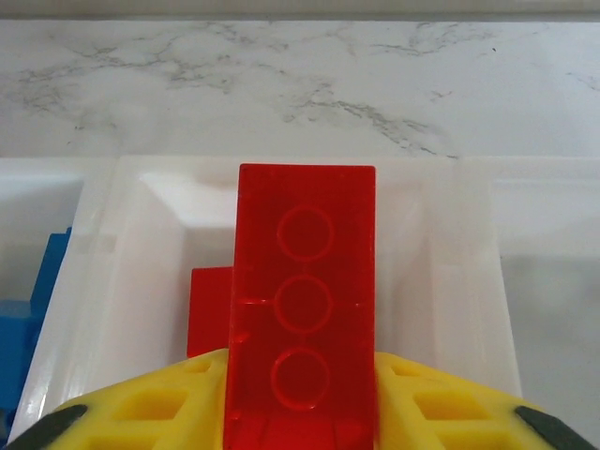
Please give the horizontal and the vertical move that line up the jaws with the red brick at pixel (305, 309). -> 0.1 centimetres to the right / 2.4 centimetres up.
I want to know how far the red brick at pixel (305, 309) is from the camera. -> Around 7.7 centimetres.
